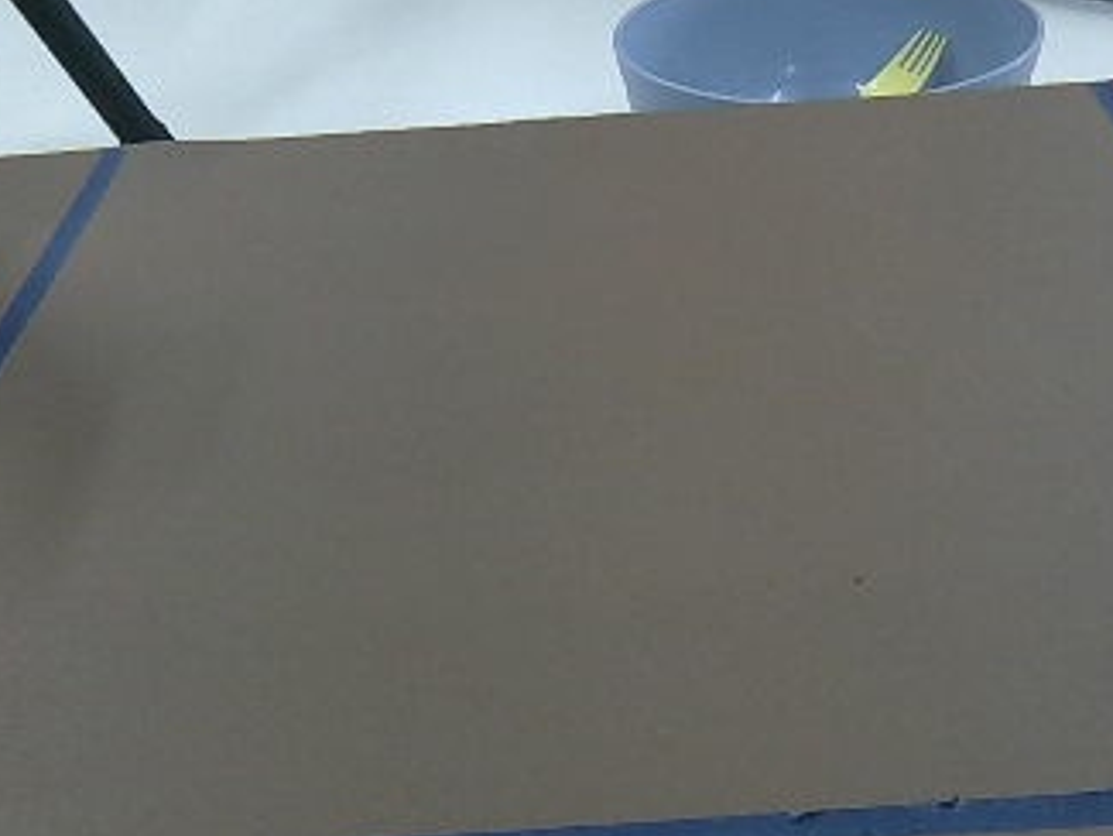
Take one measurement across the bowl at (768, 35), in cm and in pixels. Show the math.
True size: about 19.7 cm
Edge pixels: (614, 44), (1038, 17)
Apparent size = sqrt((1038 - 614)^2 + (44 - 17)^2) = 425 px
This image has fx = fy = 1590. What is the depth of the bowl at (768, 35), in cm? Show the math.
Distance from the camera = focal length * true size / apparent size = 1590 * 19.7 / 425 = 73.7 cm
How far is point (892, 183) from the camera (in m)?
0.578
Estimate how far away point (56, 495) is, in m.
0.445
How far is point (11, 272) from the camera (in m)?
0.558
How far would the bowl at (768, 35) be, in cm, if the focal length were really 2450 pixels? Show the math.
Distance from the camera = focal length * true size / apparent size = 2450 * 19.7 / 425 = 113.6 cm
